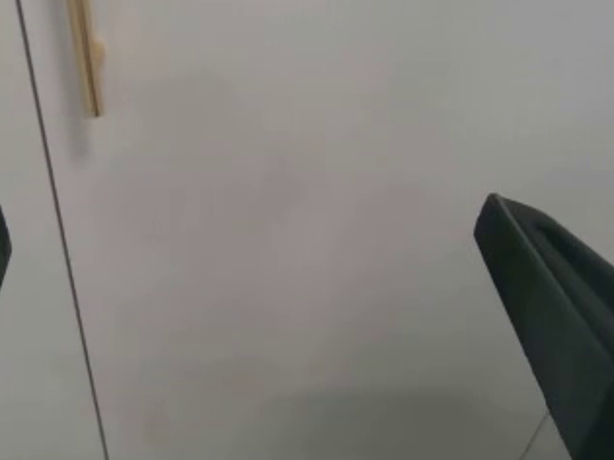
[INFO] range to the spot at pixel x=106, y=316: 47.6 centimeters
[INFO] range to the spot at pixel x=538, y=106: 38.5 centimeters
[INFO] range to the spot at pixel x=166, y=117: 36.7 centimeters
